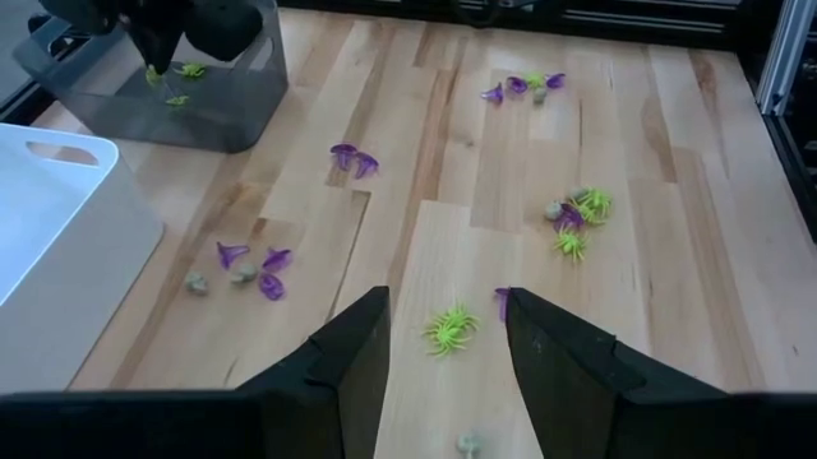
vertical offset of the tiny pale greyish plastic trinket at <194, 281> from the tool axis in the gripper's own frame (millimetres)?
81 millimetres down.

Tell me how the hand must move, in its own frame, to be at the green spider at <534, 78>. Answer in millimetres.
120 millimetres right, then 61 millimetres up, then 377 millimetres forward.

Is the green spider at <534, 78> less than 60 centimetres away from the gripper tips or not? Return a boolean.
True

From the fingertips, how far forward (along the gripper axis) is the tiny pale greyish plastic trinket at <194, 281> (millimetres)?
~176 millimetres.

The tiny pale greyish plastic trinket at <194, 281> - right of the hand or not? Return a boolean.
False

